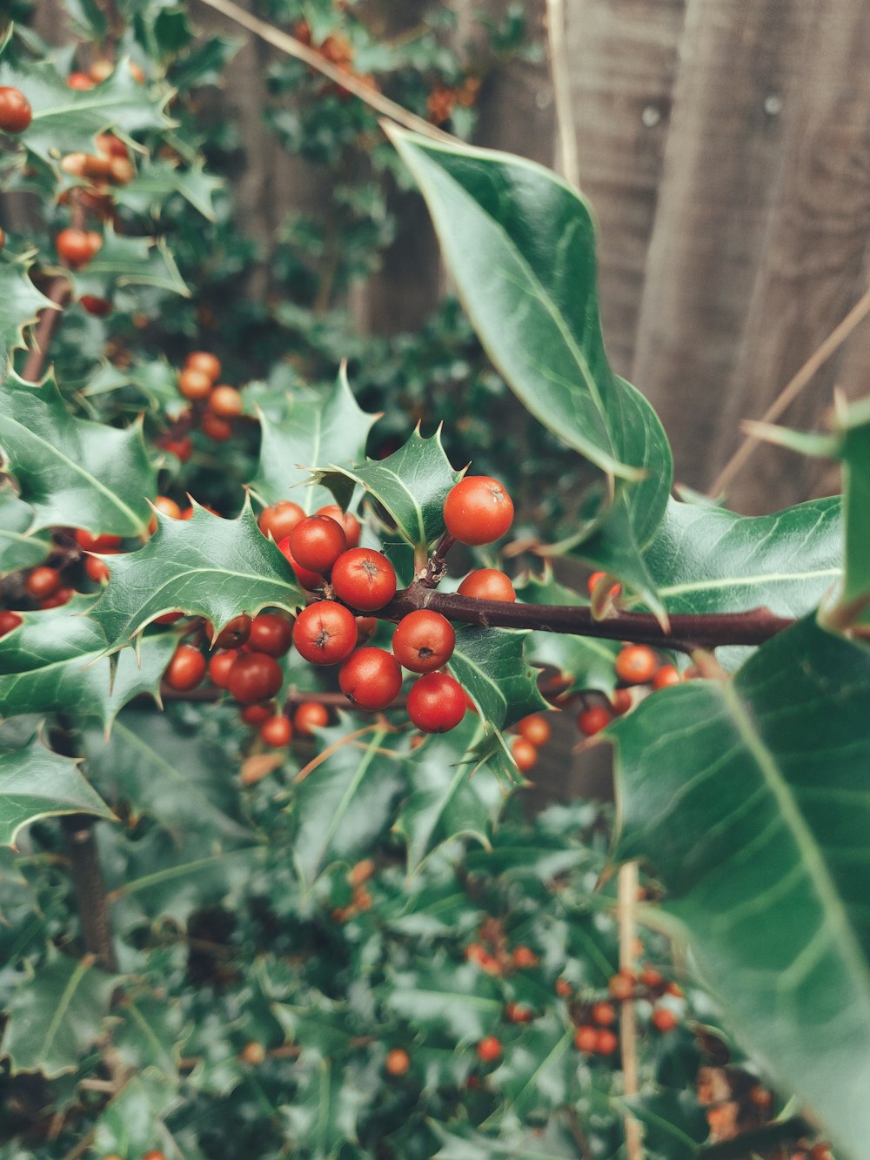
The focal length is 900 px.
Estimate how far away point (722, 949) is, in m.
0.077
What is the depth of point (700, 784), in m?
0.091
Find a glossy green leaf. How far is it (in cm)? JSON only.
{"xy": [195, 574], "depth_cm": 12.7}
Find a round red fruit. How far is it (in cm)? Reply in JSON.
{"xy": [478, 511], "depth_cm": 11.5}
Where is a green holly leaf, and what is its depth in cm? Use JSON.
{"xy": [548, 326], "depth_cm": 9.0}
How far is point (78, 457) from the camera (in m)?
0.165
